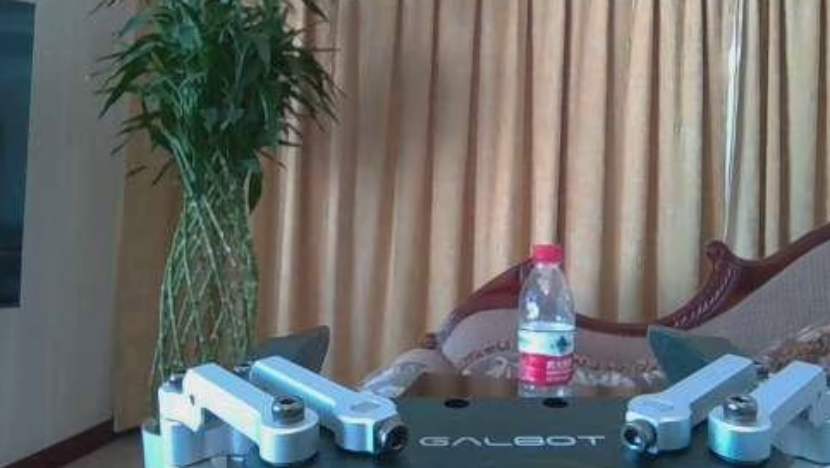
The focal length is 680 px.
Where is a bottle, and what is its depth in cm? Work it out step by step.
Location: (547, 310)
Opposite edges: (519, 320), (574, 320)
Span in pixels = 574 - 519 = 55 px
Actual span ≈ 6.0 cm
Distance from the camera = focal length · actual span / span in pixels = 680 · 6.0 / 55 = 74.2 cm
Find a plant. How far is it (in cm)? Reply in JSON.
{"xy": [215, 62], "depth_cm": 204.8}
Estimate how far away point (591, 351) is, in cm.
197.4
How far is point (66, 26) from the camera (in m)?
2.569
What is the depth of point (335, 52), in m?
2.831
